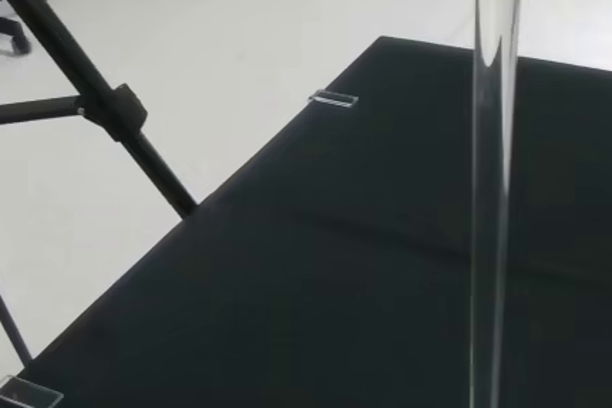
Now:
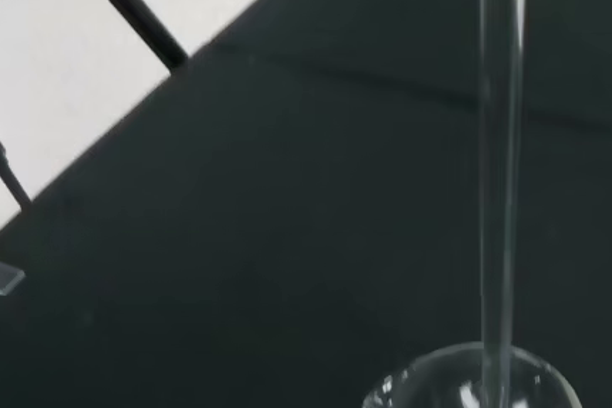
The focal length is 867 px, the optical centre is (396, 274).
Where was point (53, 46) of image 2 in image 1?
[28, 169]
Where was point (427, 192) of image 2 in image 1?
[410, 328]
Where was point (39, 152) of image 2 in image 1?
[11, 270]
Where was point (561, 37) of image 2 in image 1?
[517, 198]
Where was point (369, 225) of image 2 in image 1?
[361, 355]
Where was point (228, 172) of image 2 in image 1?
[238, 308]
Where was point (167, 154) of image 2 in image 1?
[184, 291]
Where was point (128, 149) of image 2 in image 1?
[150, 287]
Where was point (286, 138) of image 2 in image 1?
[288, 279]
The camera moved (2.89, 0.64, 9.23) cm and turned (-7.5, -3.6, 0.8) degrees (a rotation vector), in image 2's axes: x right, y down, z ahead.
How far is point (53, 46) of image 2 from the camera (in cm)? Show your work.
Match in image 1: (28, 169)
Lens distortion: small
With the camera's turn undone = (28, 169) rotated by (7.5, 3.6, -0.8) degrees = (81, 60)
Shift in x = 81 − 53 = 28 px
Pixels from centre = 81 − 396 = -315 px
Depth = (focal length × move right − pixels from centre × move ahead) ÷ shift = (867 × 2.89 − (-315) × 9.23) ÷ 28 = (2505.63 − (-2907.45)) ÷ 28 = 5413.08 ÷ 28 = 193.3 cm
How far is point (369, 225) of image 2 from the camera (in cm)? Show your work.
Match in image 1: (361, 355)
Lens distortion: small
With the camera's turn undone = (361, 355) rotated by (7.5, 3.6, -0.8) degrees = (416, 241)
Shift in x = 416 − 369 = 47 px
Pixels from centre = 416 − 396 = 20 px
Depth = (focal length × move right − pixels from centre × move ahead) ÷ shift = (867 × 2.89 − 20 × 9.23) ÷ 47 = (2505.63 − 184.6) ÷ 47 = 2321.03 ÷ 47 = 49.4 cm
